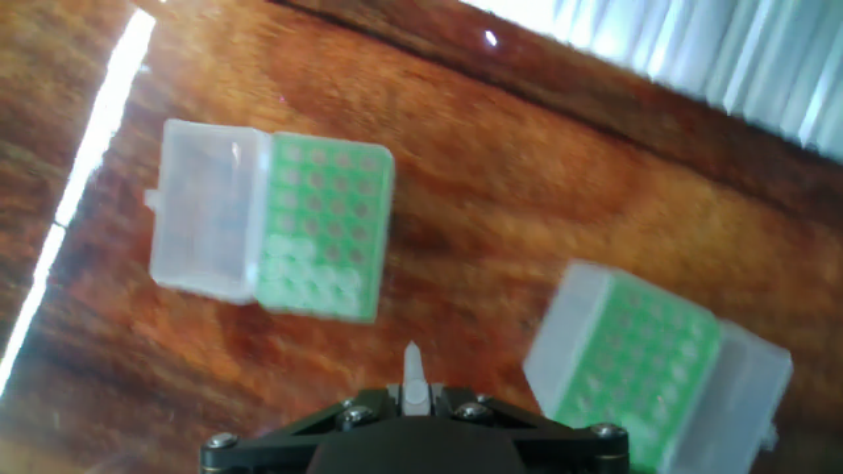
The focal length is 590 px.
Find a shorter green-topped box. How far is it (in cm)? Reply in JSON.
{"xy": [270, 203], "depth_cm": 43.0}
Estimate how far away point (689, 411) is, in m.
0.46
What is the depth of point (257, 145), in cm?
46.8
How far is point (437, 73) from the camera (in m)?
0.56
